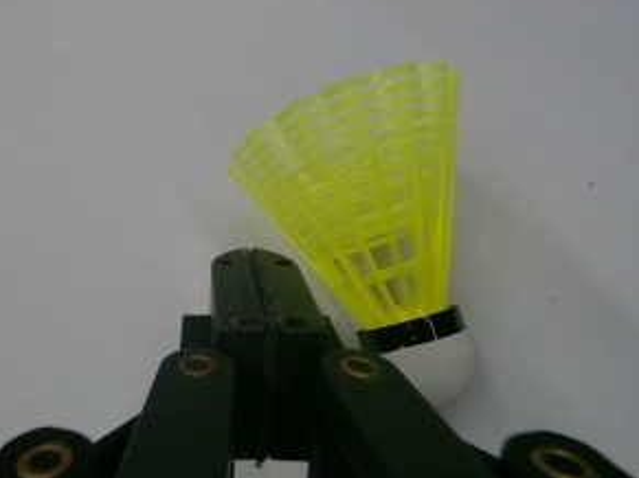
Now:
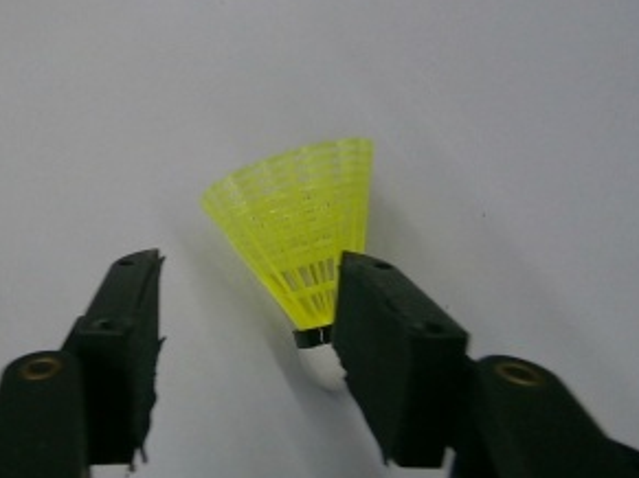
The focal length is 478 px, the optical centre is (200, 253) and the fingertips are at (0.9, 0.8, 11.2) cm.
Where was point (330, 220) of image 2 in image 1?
[411, 175]
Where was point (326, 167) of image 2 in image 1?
[404, 101]
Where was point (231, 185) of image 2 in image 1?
[274, 132]
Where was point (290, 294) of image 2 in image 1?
[357, 281]
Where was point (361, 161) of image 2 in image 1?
[448, 96]
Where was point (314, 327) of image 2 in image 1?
[390, 325]
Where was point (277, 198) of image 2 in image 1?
[338, 146]
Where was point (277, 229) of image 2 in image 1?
[339, 190]
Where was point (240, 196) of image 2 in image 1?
[286, 147]
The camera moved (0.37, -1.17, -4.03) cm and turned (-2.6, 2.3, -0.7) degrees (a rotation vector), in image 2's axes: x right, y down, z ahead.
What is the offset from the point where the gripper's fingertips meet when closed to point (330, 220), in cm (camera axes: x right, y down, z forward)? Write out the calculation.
In image 1: (411, 175)
Lens distortion: small
Without the rotation = (411, 175) rotated by (2.6, -2.3, 0.7) degrees = (391, 157)
Parallax in y = 157 − 220 = -63 px
Pixels from centre = 157 − 253 = -96 px
Depth = (focal length × move down − pixels from centre × move ahead) / parallax = (478 × (-1.17) − (-96) × (-4.03)) / (-63) = (-559.26 − 386.88) / (-63) = -946.14 / (-63) = 15.0 cm
Right of the camera = (x − centre x) × depth / focal length = (330 − 200) × 15.0 / 478 = 4.1 cm
Down from the camera = (y − centre y) × depth / focal length = (220 − 253) × 15.0 / 478 = -1.0 cm
Offset = (right, down, depth) − fingertips = (4.1, -1.0, 15.0) − (0.9, 0.8, 11.2) = (3.2, -1.8, 3.8) cm
Between the fingers? no
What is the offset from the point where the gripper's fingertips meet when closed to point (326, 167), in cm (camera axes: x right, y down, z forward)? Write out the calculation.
In image 1: (404, 101)
Lens distortion: small
Without the rotation = (404, 101) rotated by (2.6, -2.3, 0.7) degrees = (387, 82)
Parallax in y = 82 − 167 = -85 px
Pixels from centre = 82 − 253 = -171 px
Depth = (focal length × move down − pixels from centre × move ahead) / parallax = (478 × (-1.17) − (-171) × (-4.03)) / (-85) = (-559.26 − 689.13) / (-85) = -1248.39 / (-85) = 14.7 cm
Right of the camera = (x − centre x) × depth / focal length = (326 − 200) × 14.7 / 478 = 3.9 cm
Down from the camera = (y − centre y) × depth / focal length = (167 − 253) × 14.7 / 478 = -2.6 cm
Offset = (right, down, depth) − fingertips = (3.9, -2.6, 14.7) − (0.9, 0.8, 11.2) = (3.0, -3.4, 3.5) cm
Between the fingers? no
